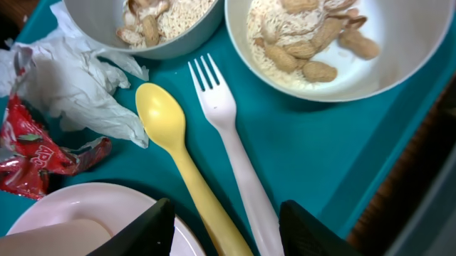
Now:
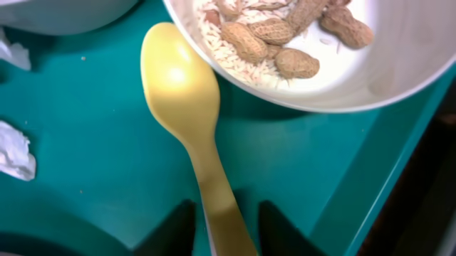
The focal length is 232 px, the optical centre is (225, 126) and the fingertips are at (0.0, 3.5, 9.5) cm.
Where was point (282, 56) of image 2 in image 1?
[307, 67]
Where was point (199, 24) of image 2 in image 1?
[250, 47]
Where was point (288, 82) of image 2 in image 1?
[312, 84]
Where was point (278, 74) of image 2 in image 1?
[305, 79]
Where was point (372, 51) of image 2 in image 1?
[380, 59]
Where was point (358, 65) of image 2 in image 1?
[369, 69]
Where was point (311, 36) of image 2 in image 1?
[331, 51]
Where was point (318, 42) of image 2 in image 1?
[337, 55]
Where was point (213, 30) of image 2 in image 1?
[259, 51]
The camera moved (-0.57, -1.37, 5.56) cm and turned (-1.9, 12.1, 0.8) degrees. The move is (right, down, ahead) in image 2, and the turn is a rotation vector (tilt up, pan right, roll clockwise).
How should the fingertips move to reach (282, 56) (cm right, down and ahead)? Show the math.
Same point in image 1: (307, 67)
Lens distortion: small
With the camera's turn undone = (307, 67) rotated by (1.9, -12.1, -0.8) degrees = (255, 61)
Disparity in x = 255 - 282 = -27 px
Pixels from centre = 255 - 225 = 30 px
Depth = (focal length * move right - pixels from centre * move ahead) / disparity = (232 * (-0.57) - 30 * 5.56) / (-27) = (-132.24 - 166.8) / (-27) = -299.04 / (-27) = 11.1 cm
Right of the camera = (x - centre x) * depth / focal length = (282 - 225) * 11.1 / 232 = 2.7 cm
Down from the camera = (y - centre y) * depth / focal length = (56 - 126) * 11.1 / 232 = -3.3 cm
Offset = (right, down, depth) - fingertips = (2.7, -3.3, 11.1) - (0.0, 3.5, 9.5) = (2.7, -6.8, 1.6) cm
Between the fingers? no
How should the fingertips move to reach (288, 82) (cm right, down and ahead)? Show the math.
Same point in image 1: (312, 84)
Lens distortion: small
With the camera's turn undone = (312, 84) rotated by (1.9, -12.1, -0.8) degrees = (259, 78)
Disparity in x = 259 - 288 = -29 px
Pixels from centre = 259 - 225 = 34 px
Depth = (focal length * move right - pixels from centre * move ahead) / disparity = (232 * (-0.57) - 34 * 5.56) / (-29) = (-132.24 - 189.04) / (-29) = -321.28 / (-29) = 11.1 cm
Right of the camera = (x - centre x) * depth / focal length = (288 - 225) * 11.1 / 232 = 3.0 cm
Down from the camera = (y - centre y) * depth / focal length = (82 - 126) * 11.1 / 232 = -2.1 cm
Offset = (right, down, depth) - fingertips = (3.0, -2.1, 11.1) - (0.0, 3.5, 9.5) = (3.0, -5.6, 1.6) cm
Between the fingers? no
